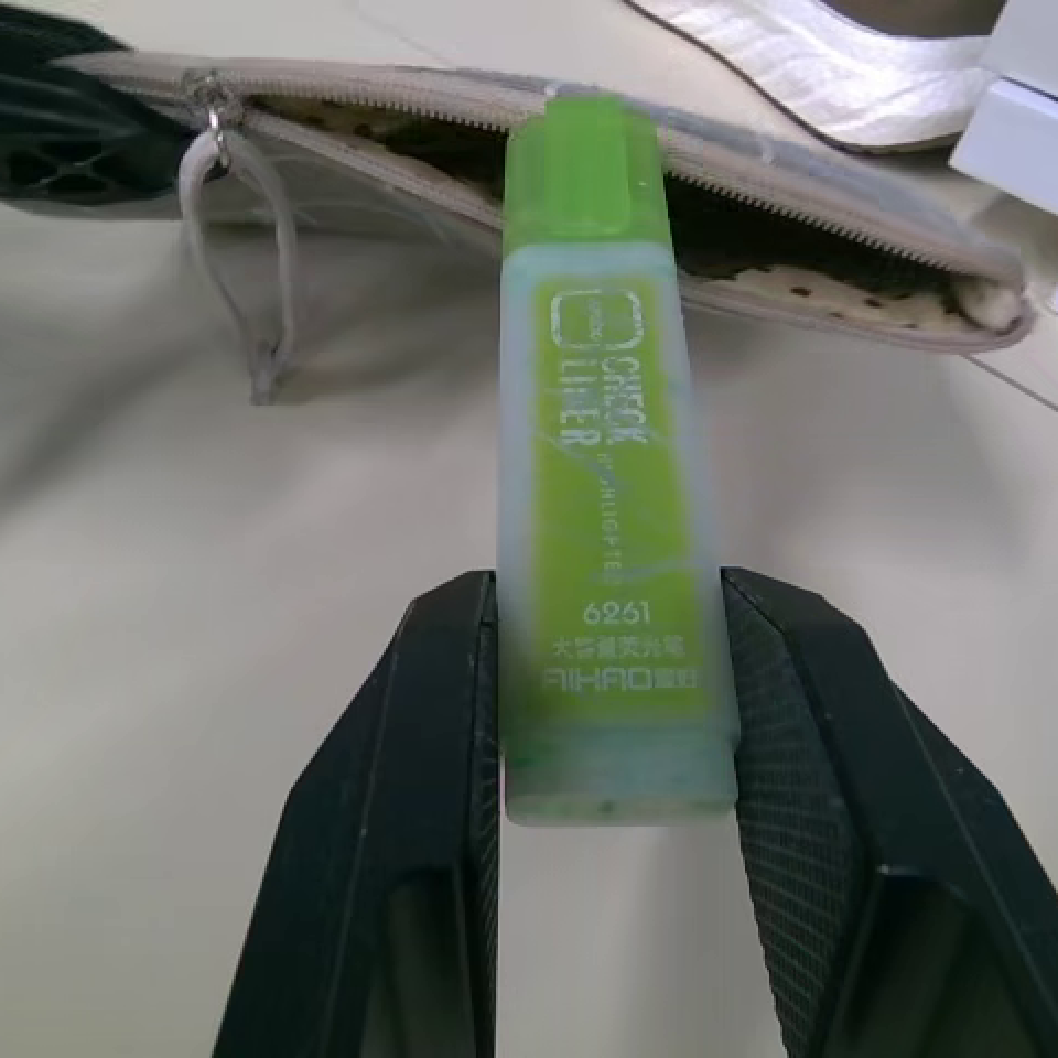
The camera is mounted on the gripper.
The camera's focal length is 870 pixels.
1. the light-green highlighter, width
2.2 cm
